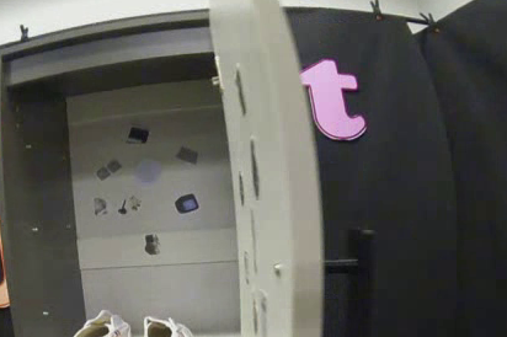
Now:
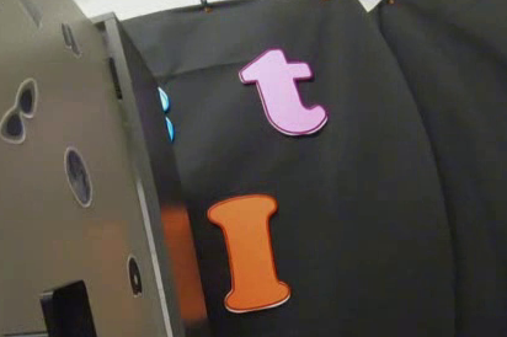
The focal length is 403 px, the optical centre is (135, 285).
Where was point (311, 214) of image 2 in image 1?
[340, 214]
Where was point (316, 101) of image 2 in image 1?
[359, 111]
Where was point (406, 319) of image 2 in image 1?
[408, 315]
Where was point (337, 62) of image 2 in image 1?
[381, 78]
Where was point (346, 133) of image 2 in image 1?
[380, 144]
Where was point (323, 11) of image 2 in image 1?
[375, 31]
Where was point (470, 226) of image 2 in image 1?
[474, 241]
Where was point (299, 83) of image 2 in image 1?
[346, 93]
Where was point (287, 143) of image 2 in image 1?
[327, 146]
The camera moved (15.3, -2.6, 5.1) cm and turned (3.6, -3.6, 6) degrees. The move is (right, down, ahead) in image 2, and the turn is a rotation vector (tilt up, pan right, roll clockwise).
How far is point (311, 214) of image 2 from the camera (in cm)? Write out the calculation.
Same point in image 1: (340, 214)
Lens distortion: too large to triangulate
Depth ≈ 84.9 cm
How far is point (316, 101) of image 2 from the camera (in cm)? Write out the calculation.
Same point in image 1: (359, 111)
Lens distortion: too large to triangulate
Depth ≈ 80.0 cm
